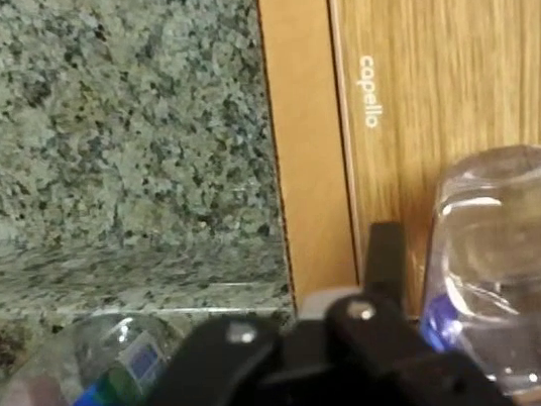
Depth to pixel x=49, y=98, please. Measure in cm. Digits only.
52.9

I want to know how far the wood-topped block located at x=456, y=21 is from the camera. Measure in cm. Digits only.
28.4

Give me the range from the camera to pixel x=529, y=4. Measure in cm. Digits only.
27.4

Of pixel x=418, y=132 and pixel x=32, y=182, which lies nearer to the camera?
pixel x=418, y=132

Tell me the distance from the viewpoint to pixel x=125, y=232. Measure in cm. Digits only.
54.6

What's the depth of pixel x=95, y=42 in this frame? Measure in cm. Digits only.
51.0

